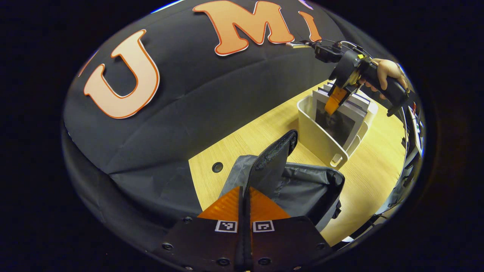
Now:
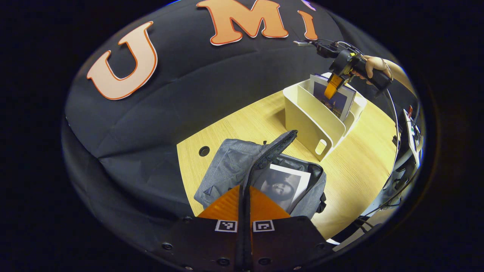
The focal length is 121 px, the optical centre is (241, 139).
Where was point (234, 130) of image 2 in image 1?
[247, 145]
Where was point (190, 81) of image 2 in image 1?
[197, 96]
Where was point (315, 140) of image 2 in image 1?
[329, 154]
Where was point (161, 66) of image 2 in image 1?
[164, 81]
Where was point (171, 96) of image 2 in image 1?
[179, 113]
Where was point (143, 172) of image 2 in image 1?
[155, 187]
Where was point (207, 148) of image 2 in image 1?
[220, 164]
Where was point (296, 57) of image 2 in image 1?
[303, 63]
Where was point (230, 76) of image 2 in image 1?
[239, 89]
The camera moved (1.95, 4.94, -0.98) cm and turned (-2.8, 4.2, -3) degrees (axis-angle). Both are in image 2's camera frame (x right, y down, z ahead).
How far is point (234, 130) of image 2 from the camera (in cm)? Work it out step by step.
Same point in image 1: (247, 145)
Lens distortion: small
Without the rotation = (247, 145) rotated by (2.8, -4.2, 3) degrees = (238, 139)
Shift in y = 139 - 130 = 9 px, too small to triangulate
Estimated depth ~ 57.9 cm
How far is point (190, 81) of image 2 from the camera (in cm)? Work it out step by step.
Same point in image 1: (197, 96)
Lens distortion: too large to triangulate
Estimated depth ~ 37.8 cm
